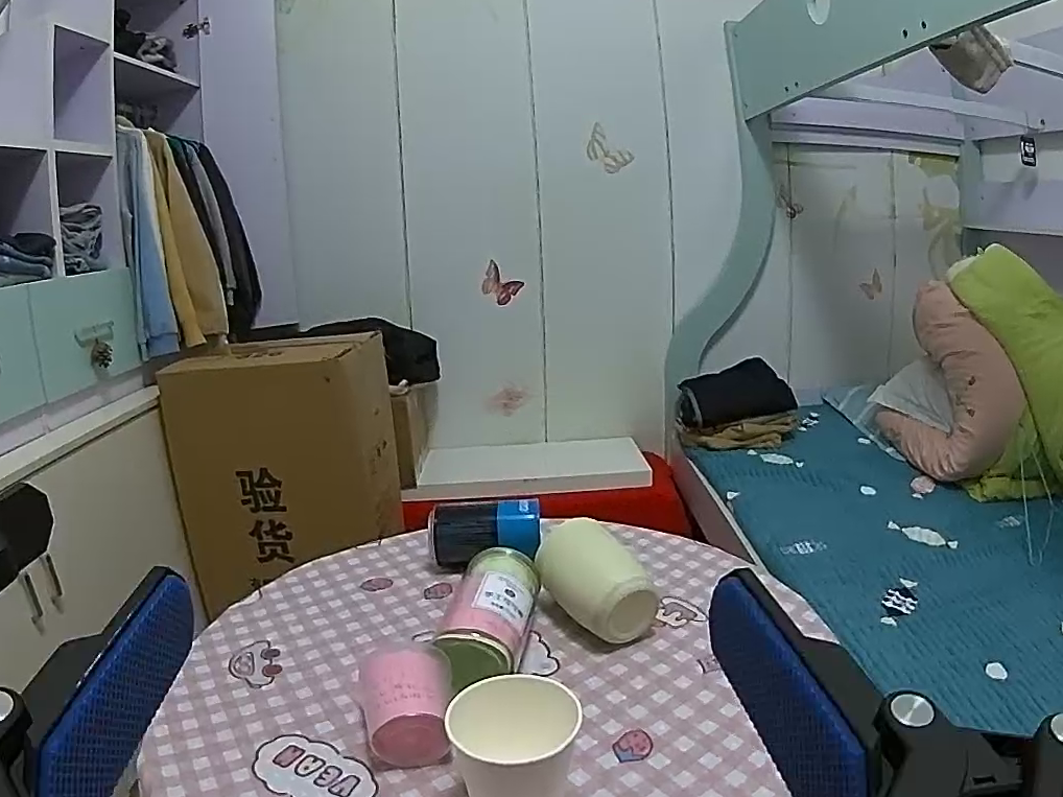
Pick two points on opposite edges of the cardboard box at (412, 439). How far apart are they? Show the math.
True size ≈ 27.6 cm
Opposite edges: (412, 384), (412, 487)
Apparent size = 487 - 384 = 103 px
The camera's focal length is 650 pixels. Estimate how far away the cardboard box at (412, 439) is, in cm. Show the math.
Depth = focal length × true size / apparent size = 650 × 27.6 / 103 = 174.2 cm
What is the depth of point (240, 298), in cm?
172.8
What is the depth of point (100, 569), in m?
1.04
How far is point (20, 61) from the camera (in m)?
1.02
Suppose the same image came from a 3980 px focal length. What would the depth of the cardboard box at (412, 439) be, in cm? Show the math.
Depth = focal length × true size / apparent size = 3980 × 27.6 / 103 = 1066.5 cm
